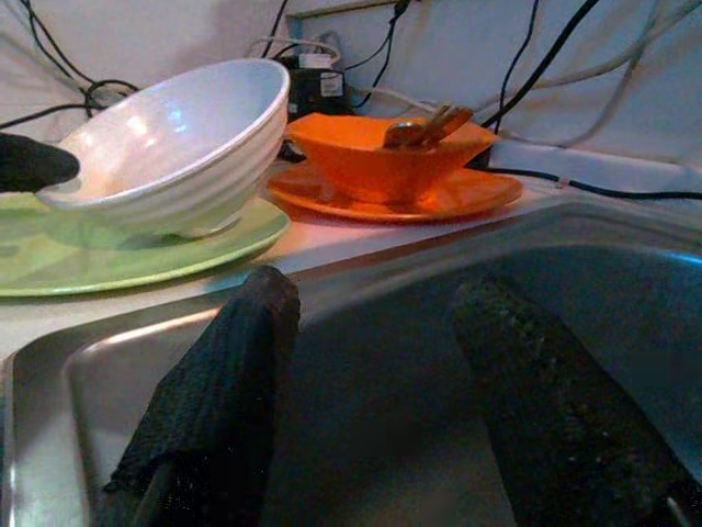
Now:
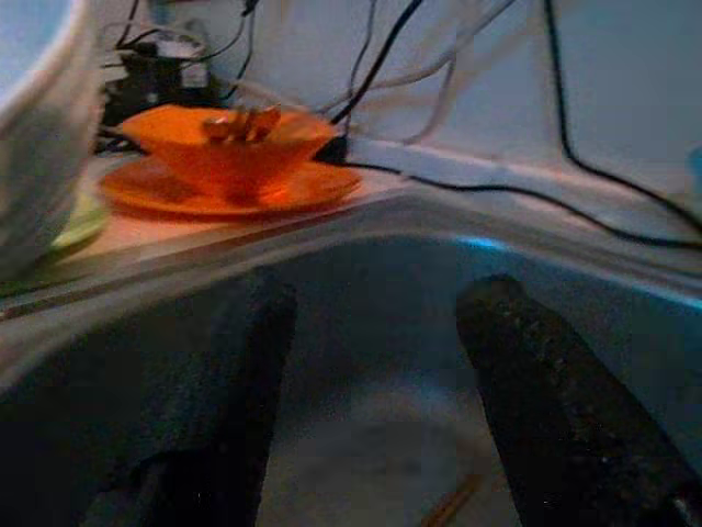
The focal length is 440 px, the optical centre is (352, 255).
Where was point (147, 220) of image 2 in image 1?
[315, 223]
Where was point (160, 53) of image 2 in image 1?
[301, 65]
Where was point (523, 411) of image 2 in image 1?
on the gripper
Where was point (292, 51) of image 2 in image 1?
[434, 56]
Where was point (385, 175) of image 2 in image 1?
[540, 181]
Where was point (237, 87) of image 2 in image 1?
[371, 94]
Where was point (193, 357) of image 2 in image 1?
on the gripper
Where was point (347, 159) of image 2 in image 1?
[491, 165]
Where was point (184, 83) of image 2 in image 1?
[323, 93]
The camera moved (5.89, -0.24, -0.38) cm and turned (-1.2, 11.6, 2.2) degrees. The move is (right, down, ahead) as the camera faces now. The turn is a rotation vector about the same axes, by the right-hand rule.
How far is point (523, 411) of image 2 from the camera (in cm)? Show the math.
Same point in image 1: it moves with the camera, so can't triangulate
Depth by eye ≈ 7.2 cm
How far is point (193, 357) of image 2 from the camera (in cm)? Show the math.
Same point in image 1: it moves with the camera, so can't triangulate
Depth by eye ≈ 6.9 cm
